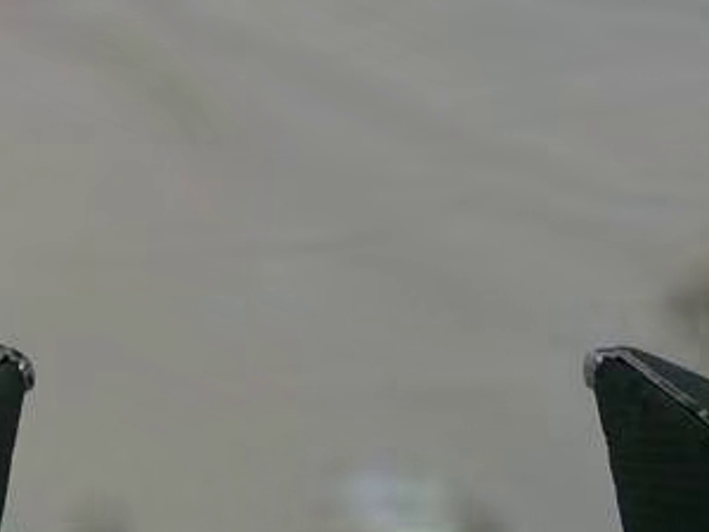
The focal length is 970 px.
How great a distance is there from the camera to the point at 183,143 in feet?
0.93

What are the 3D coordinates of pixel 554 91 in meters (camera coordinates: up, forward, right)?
(0.051, 0.285, 0.057)

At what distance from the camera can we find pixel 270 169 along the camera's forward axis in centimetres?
27.4

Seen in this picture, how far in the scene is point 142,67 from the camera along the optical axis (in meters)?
0.31

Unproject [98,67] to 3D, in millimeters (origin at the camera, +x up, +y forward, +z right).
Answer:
(65, 307, -84)

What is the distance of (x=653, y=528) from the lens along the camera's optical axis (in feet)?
0.33

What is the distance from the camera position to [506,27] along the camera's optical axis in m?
0.30

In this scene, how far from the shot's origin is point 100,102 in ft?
0.97

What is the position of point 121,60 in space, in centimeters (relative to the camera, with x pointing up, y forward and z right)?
(6.7, 30.8, -7.6)

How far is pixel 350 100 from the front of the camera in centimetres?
28.9

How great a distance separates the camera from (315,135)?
0.28 m

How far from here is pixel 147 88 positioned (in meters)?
0.30
